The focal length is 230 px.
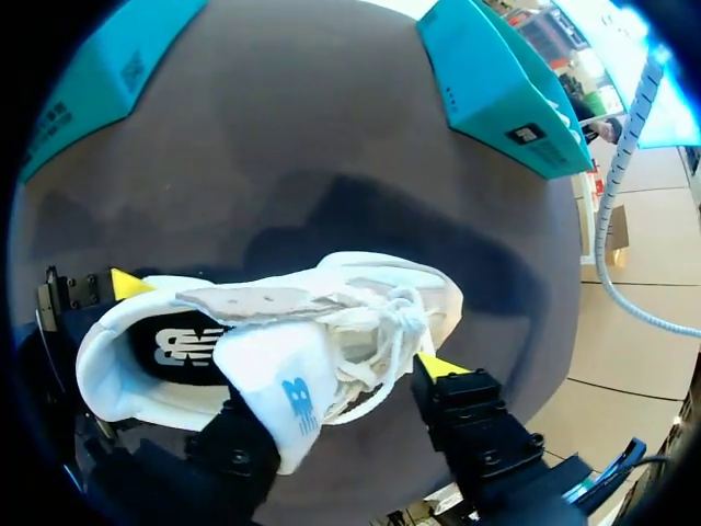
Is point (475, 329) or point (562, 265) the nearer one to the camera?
point (475, 329)

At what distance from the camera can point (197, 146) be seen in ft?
0.478

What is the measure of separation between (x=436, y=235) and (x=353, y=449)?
0.271 m

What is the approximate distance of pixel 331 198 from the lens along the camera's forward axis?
7.86 inches

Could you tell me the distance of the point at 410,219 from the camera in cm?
23.3

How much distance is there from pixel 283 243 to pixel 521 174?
0.429 meters

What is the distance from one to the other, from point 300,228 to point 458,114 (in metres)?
0.255

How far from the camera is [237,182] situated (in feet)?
0.542

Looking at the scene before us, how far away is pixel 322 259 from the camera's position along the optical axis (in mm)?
197

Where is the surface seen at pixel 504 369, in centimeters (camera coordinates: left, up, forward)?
(-24.0, -17.4, 32.1)

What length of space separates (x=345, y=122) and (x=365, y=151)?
0.040 metres

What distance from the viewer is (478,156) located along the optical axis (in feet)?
0.929

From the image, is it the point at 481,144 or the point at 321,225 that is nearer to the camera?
the point at 321,225

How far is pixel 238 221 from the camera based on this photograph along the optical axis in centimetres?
16.7

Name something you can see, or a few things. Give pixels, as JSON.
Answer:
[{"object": "raised tongue", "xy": [275, 389]}]

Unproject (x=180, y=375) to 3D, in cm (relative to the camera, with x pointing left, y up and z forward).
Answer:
(13.3, -7.6, 11.2)

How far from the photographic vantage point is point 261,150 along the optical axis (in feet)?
0.563

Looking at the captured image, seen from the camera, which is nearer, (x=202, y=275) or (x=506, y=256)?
(x=202, y=275)
